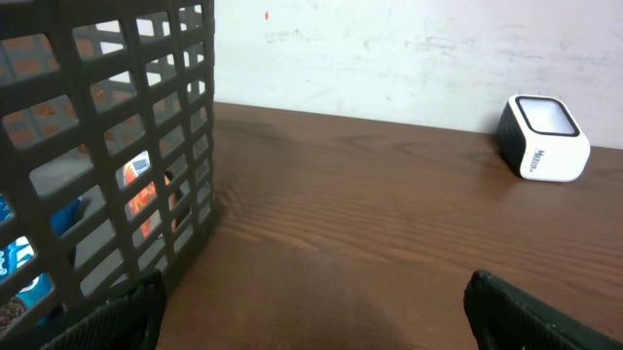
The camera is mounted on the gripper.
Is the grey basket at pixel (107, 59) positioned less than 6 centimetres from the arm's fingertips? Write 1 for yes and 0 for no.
0
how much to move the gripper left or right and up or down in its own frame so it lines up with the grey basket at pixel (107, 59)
9.3 centimetres to the left and 5.7 centimetres up
